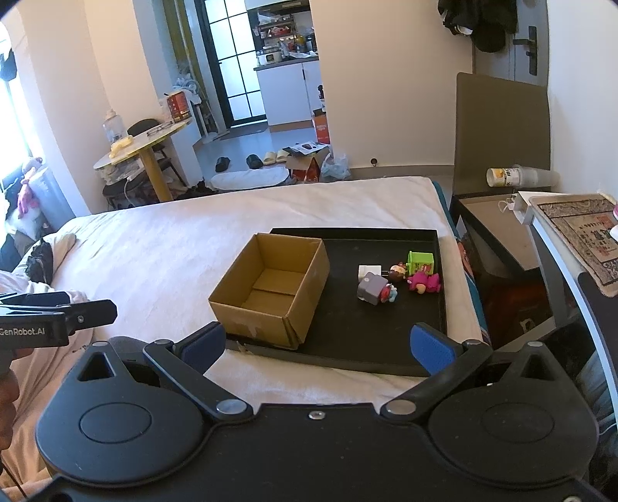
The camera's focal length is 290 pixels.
> Estimate how far from the lens the point at 286,282 is. Answer in feet.
Roughly 1.8 feet from the viewpoint.
> I'd like to know which is nearer the camera: the point at 488,160 or the point at 232,132.
The point at 488,160 is nearer.
> how far behind the point at 558,319, depth-wise, is the point at 204,27? Answer in feet.
Depth difference is 5.7 feet.
> Estimate the true distance between the point at 286,282 and the point at 171,165. Answer in feet.
Close to 5.3 feet.
> how far the point at 488,160 from the point at 558,319
Answer in feet.
Around 1.7 feet.
